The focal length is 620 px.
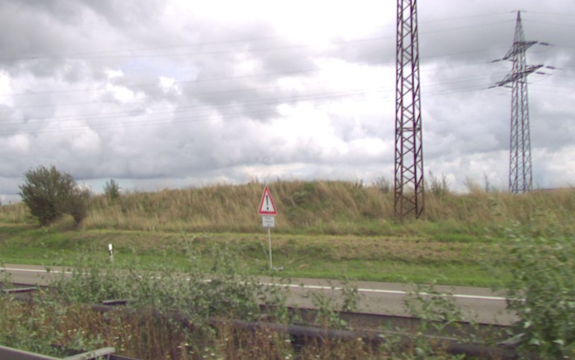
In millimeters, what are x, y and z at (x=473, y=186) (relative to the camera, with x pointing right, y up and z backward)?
(9282, -376, -32427)

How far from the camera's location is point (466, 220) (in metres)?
24.0

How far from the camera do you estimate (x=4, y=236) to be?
35.9m

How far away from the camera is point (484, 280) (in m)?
16.4

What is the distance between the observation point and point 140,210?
126ft

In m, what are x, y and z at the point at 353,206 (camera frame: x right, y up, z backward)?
(3.17, -1.30, -30.98)

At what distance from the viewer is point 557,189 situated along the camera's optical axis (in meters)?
29.3

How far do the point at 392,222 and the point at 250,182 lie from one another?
1271 cm

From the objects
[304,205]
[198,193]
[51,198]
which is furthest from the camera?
[198,193]

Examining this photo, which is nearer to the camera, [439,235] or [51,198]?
[439,235]

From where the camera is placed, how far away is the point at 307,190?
109 ft

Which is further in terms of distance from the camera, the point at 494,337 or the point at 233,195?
the point at 233,195

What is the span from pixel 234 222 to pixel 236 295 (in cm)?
2626

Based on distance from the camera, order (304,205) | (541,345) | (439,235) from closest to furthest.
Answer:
(541,345) < (439,235) < (304,205)

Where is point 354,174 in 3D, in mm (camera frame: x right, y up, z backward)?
(3490, 253, -33688)

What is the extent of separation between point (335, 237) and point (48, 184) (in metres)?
18.9

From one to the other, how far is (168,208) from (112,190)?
8191 millimetres

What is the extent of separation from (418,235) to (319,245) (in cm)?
368

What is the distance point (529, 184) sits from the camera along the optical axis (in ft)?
99.2

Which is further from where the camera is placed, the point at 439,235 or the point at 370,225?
the point at 370,225

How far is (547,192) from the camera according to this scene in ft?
90.6

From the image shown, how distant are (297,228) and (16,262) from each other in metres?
13.4

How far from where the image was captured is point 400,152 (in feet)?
86.6
